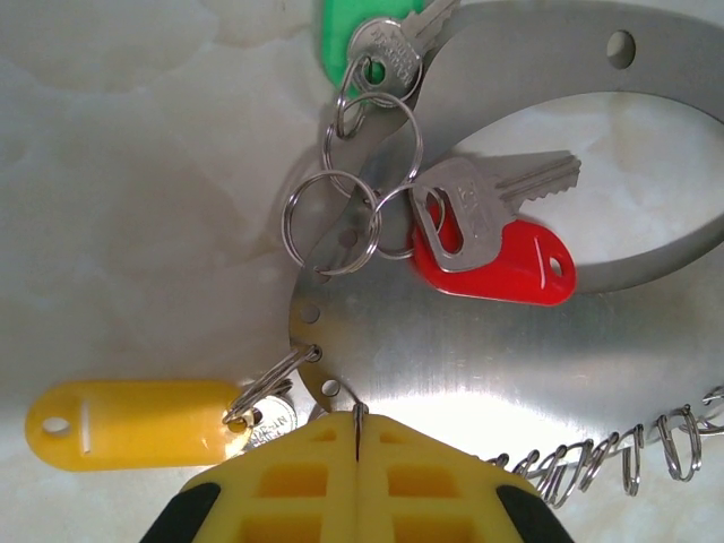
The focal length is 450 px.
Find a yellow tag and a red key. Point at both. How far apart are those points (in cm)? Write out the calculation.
Yellow tag: at (130, 421), depth ~ 10.2 cm
Red key: at (498, 255), depth ~ 11.0 cm
Offset in the image plane ~ 9.5 cm
Depth offset = 11.0 - 10.2 = 0.8 cm
Distance = sqrt(offset in the image plane**2 + depth offset**2) = sqrt(9.5**2 + 0.8**2) = 9.5 cm
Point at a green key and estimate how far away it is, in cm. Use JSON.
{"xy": [345, 40], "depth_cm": 9.5}
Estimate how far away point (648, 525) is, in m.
0.16
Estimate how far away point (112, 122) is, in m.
0.09
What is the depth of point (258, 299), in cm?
10.5
